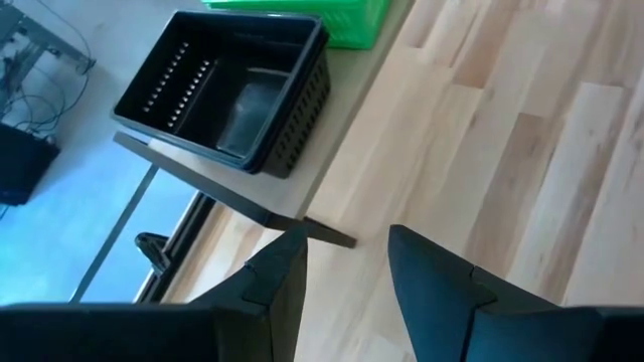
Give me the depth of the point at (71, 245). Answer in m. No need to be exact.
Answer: 2.0 m.
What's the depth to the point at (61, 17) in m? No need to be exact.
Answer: 3.0 m.
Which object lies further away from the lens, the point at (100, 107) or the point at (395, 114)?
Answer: The point at (100, 107).
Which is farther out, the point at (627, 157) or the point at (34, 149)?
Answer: The point at (34, 149).
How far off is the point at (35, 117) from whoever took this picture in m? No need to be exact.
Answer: 2.5 m.
